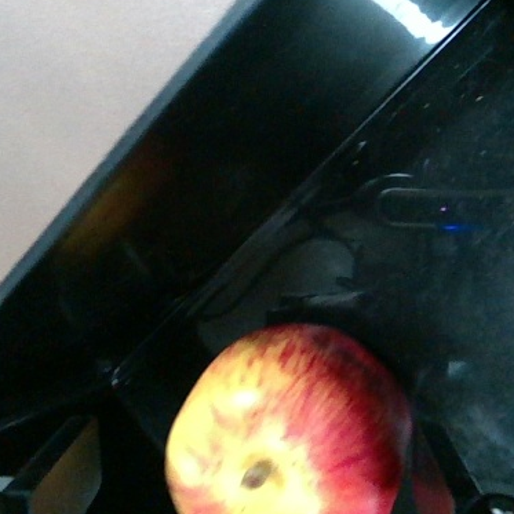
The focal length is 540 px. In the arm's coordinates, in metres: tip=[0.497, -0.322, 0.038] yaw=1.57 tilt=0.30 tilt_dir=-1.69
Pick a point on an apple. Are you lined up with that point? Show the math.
Apple: pixel (287, 445)
Going straight down, the gripper lands at: (256, 454)
Gap right in the picture ≈ 0.019 m
Gap up in the picture ≈ 0.015 m
Picture right, in the arm's axes = (cos(yaw), sin(yaw)) = (cos(1.57), sin(1.57)) = (0.001, 1.000)
Picture up, in the arm's axes = (-sin(yaw), cos(yaw)) = (-1.000, 0.001)
Move = gap right * picture right + gap up * picture up = 0.019 * (0.001, 1.000) + 0.015 * (-1.000, 0.001) = (-0.015, 0.019) m
Goal = tip + move = (0.497, -0.322) + (-0.015, 0.019) = (0.482, -0.303) m
Distance to move = sqrt((-0.015)^2 + 0.019^2) = 0.024 m
Lined up (within 0.02 m)? 0.024 >= 0.02, so no
